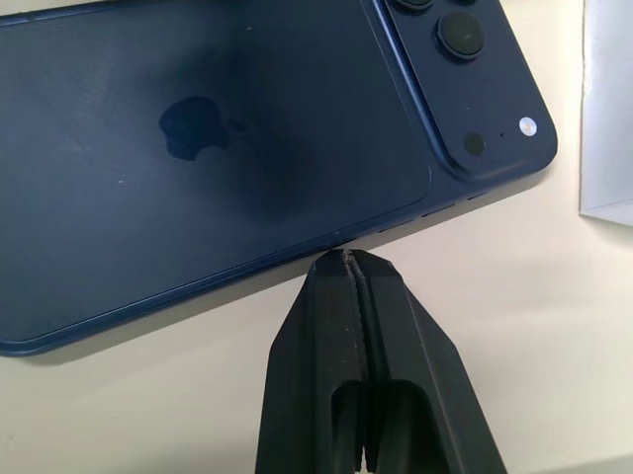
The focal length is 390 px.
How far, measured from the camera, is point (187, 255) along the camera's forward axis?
0.287 ft

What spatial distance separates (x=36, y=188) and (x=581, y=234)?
0.476 ft

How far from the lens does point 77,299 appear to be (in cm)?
8.2

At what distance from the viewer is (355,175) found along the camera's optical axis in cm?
9.7

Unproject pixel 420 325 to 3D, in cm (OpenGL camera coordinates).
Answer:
(1.9, -1.6, -6.8)

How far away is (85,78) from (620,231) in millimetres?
154

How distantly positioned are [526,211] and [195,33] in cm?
10.3

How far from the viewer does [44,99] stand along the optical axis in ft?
0.283

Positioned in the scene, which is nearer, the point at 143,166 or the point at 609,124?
the point at 143,166

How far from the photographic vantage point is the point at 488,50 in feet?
0.368

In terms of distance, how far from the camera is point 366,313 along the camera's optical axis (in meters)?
0.069

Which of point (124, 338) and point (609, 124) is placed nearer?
point (124, 338)

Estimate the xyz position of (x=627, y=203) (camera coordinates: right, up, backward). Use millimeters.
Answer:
(95, 10, -116)

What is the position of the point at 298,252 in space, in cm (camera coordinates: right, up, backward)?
(-0.3, -0.4, -9.2)

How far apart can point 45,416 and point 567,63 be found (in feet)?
0.570

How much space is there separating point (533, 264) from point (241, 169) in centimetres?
8.6

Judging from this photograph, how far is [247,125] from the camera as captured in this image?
9.4cm

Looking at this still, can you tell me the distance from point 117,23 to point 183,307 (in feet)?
0.228

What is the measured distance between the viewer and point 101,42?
0.296 feet

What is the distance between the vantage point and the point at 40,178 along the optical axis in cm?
8.4
